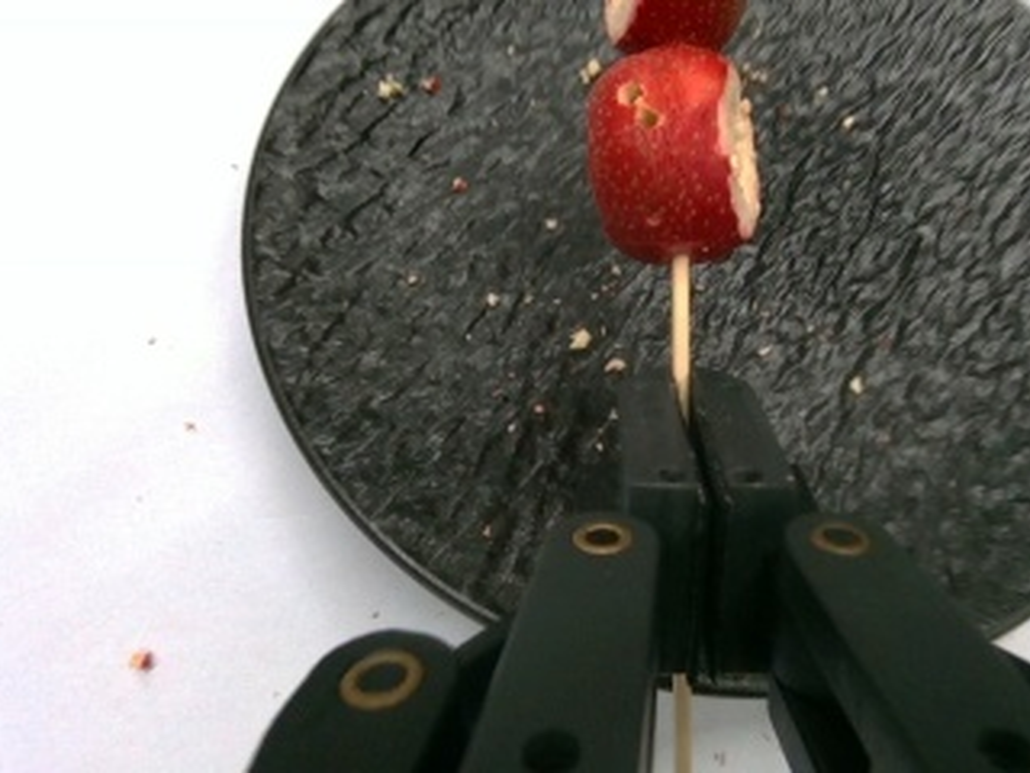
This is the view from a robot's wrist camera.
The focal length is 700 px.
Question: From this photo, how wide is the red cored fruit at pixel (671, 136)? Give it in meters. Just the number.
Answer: 0.022

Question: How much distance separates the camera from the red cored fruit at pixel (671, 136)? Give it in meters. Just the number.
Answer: 0.090

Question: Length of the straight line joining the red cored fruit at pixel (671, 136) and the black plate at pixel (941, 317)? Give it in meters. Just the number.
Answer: 0.101

